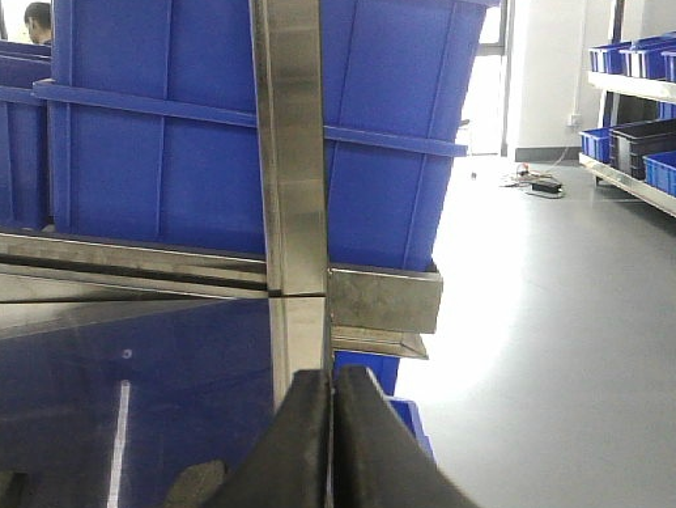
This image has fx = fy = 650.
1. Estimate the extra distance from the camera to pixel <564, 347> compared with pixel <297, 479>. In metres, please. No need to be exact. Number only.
2.5
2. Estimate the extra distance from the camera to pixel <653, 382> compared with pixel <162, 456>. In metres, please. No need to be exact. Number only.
1.9
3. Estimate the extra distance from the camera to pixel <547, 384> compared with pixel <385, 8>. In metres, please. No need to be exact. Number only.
1.6
